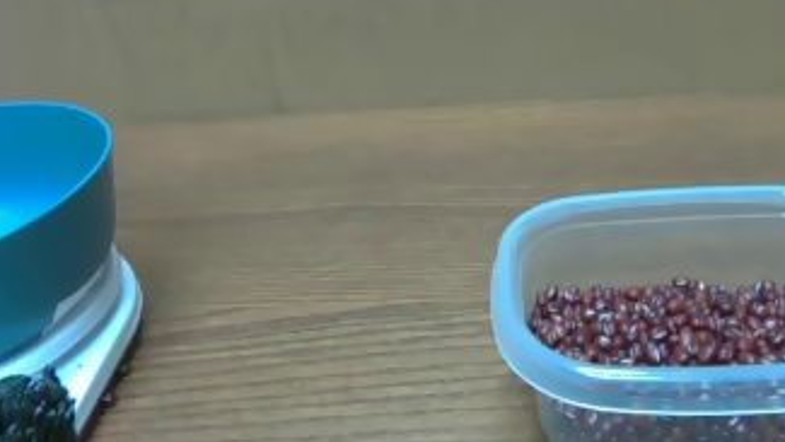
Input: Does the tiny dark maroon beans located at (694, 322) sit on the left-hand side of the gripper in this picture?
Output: No.
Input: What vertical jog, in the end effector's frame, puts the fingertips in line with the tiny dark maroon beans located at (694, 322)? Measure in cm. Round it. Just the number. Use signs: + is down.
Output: 13
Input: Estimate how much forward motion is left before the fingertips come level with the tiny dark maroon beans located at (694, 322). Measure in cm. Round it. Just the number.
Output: 18
